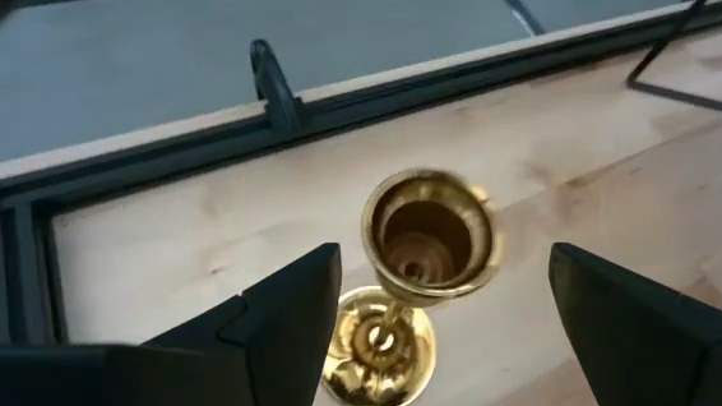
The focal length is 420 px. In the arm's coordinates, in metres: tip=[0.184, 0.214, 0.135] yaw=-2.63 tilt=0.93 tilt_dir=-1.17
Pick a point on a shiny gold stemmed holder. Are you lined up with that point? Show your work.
Shiny gold stemmed holder: pixel (373, 347)
Going straight down, the gripper lands at: (396, 363)
Gap right in the picture ≈ -0.013 m
Gap up in the picture ≈ 0.007 m
Picture right, in the arm's axes = (cos(yaw), sin(yaw)) = (cos(-2.63), sin(-2.63)) = (-0.872, -0.490)
Picture up, in the arm's axes = (-sin(yaw), cos(yaw)) = (0.490, -0.872)
Move = gap right × picture right + gap up × picture up = -0.013 × (-0.872, -0.490) + 0.007 × (0.490, -0.872) = (0.015, 0.000) m
Target = tip + move = (0.184, 0.214) + (0.015, 0.000) = (0.199, 0.214) m
Distance to move = √(0.015² + 0.000²) = 0.015 m
Lined up (within 0.02 m)? 0.015 < 0.02, so yes
